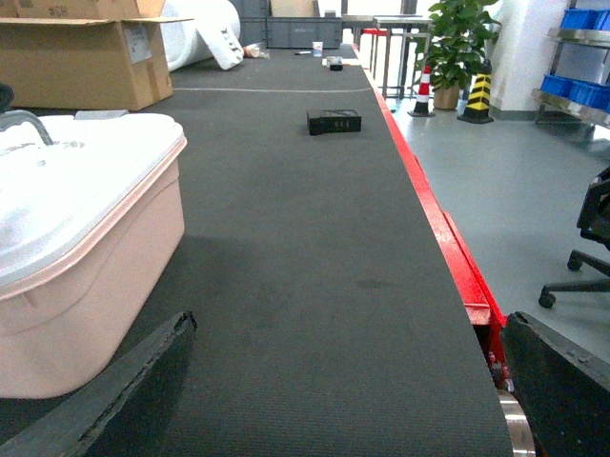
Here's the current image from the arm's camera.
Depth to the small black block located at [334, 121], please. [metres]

0.967 m

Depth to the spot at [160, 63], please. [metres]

1.284 m

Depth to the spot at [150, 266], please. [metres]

0.407 m

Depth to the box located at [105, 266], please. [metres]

0.310 m

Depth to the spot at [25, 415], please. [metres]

0.308 m

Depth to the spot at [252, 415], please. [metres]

0.312 m

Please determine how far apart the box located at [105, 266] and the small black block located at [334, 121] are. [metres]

0.764 m

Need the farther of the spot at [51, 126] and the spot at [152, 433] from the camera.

the spot at [51, 126]

